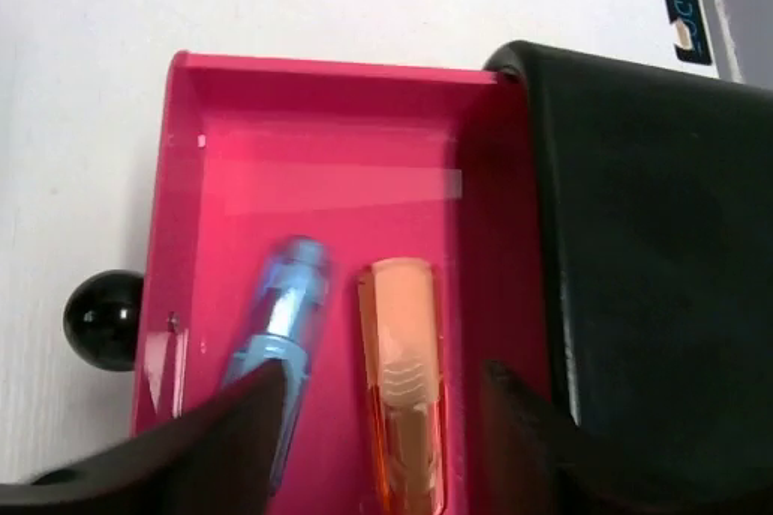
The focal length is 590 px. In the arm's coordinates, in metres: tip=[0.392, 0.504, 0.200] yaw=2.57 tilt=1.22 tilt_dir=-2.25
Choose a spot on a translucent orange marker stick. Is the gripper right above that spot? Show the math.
Translucent orange marker stick: at (405, 389)
Going straight down, the gripper lands at: (347, 400)
Gap right in the image ≈ 0.015 m
Gap up in the image ≈ 0.003 m
Image right, in the arm's axes = (cos(yaw), sin(yaw)) = (cos(2.57), sin(2.57)) = (-0.841, 0.541)
Image up, in the arm's axes = (-sin(yaw), cos(yaw)) = (-0.541, -0.841)
Move = gap right × image right + gap up × image up = 0.015 × (-0.841, 0.541) + 0.003 × (-0.541, -0.841) = (-0.014, 0.006) m
New position = tip + move = (0.392, 0.504) + (-0.014, 0.006) = (0.378, 0.510) m
Length of the move = √((-0.014)² + 0.006²) = 0.015 m
Lined up (within 0.02 m)? 0.015 < 0.02, so yes
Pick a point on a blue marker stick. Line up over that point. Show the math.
Blue marker stick: at (280, 315)
Going straight down, the gripper lands at: (347, 400)
Gap right in the image ≈ -0.024 m
Gap up in the image ≈ 0.021 m
Image right, in the arm's axes = (cos(yaw), sin(yaw)) = (cos(2.57), sin(2.57)) = (-0.841, 0.541)
Image up, in the arm's axes = (-sin(yaw), cos(yaw)) = (-0.541, -0.841)
Move = gap right × image right + gap up × image up = -0.024 × (-0.841, 0.541) + 0.021 × (-0.541, -0.841) = (0.009, -0.031) m
New position = tip + move = (0.392, 0.504) + (0.009, -0.031) = (0.401, 0.473) m
Length of the move = √(0.009² + (-0.031)²) = 0.032 m
Lined up before the move (within 0.02 m)? 0.032 ≥ 0.02, so no
